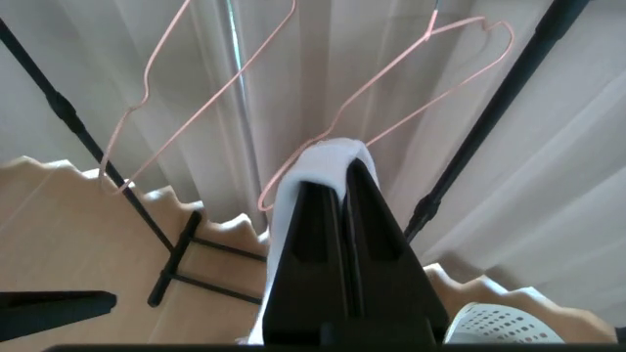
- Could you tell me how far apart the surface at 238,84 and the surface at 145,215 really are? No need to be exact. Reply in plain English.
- A string stretched from the surface at 238,84 to the surface at 145,215 would measure 0.59 meters.
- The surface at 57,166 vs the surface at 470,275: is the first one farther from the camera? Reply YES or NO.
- YES
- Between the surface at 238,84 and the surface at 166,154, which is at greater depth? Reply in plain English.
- Between the surface at 238,84 and the surface at 166,154, the one lying at greater depth is the surface at 166,154.
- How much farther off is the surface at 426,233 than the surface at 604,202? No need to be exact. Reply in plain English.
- Subtracting the depth of the surface at 604,202 from that of the surface at 426,233 gives 0.36 meters.
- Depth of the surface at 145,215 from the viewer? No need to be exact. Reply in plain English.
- The estimated depth of the surface at 145,215 from the camera is 1.00 meters.
